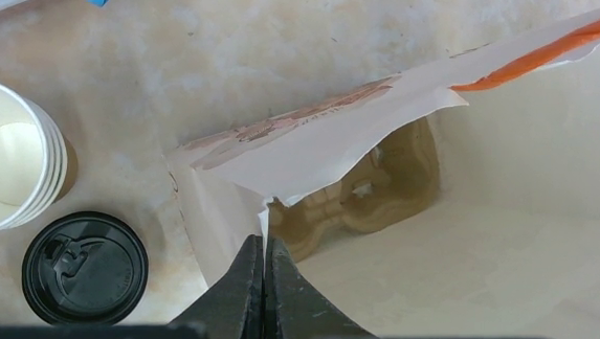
Operator: More than 0.75 m between the camera and pixel column 72, row 261?
Robot: no
Operator: farther from camera: pixel column 50, row 314 or pixel column 290, row 29? Tell me briefly.
Robot: Pixel column 290, row 29 is the more distant one.
Operator: In this image, is pixel column 175, row 80 over 0.8 m away from the camera?
Robot: no
Operator: What's the range from the camera to pixel column 40, row 286? Tell me briefly.
Robot: I'd estimate 0.33 m.
Operator: Find the distance between pixel column 40, row 10 and the camera. Tell me briefly.
Robot: Its depth is about 0.36 m.
Operator: Pixel column 138, row 117 is how far from the camera? Tell me briefly.
Robot: I'd say 0.38 m.
